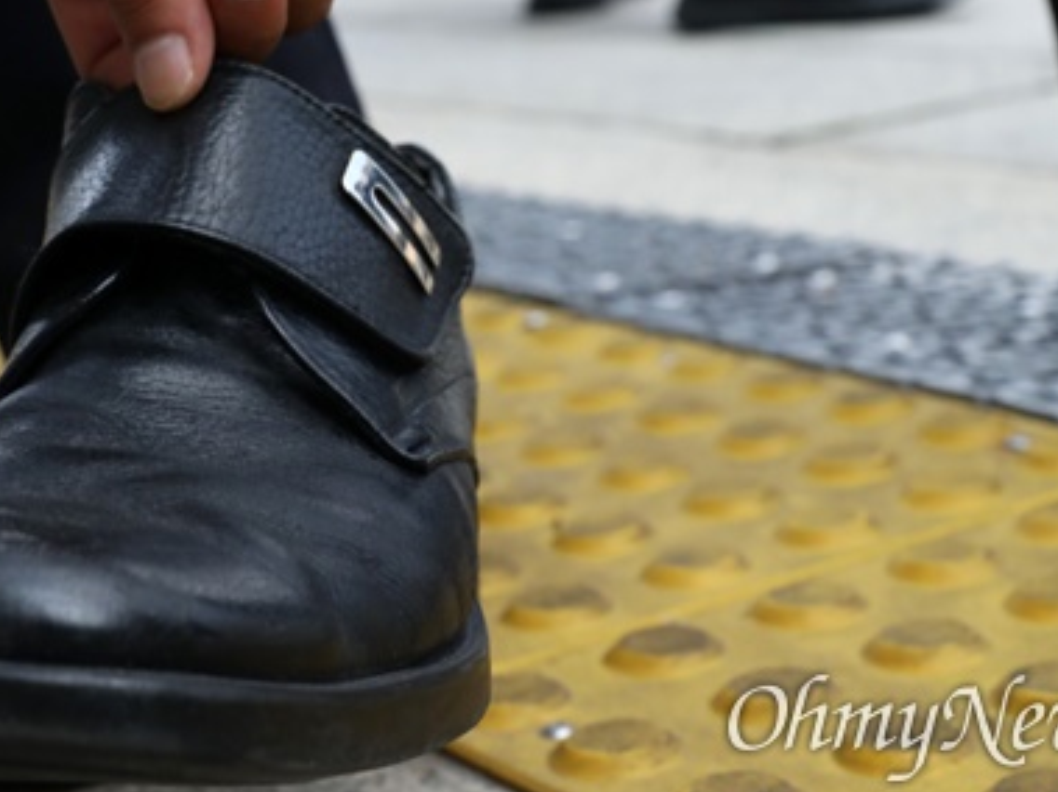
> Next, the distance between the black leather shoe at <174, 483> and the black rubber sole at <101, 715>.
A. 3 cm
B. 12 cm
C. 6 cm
C
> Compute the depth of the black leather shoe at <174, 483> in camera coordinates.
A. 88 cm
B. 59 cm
B
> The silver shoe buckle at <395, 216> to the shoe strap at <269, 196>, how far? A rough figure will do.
3 cm
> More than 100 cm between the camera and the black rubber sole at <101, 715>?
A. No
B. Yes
A
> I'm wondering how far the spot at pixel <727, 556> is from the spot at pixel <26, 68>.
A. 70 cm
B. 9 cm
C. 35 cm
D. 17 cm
D
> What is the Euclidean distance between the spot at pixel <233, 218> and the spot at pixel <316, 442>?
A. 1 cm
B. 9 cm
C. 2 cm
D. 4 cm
D
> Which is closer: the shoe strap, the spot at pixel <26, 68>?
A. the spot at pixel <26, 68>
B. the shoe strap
B
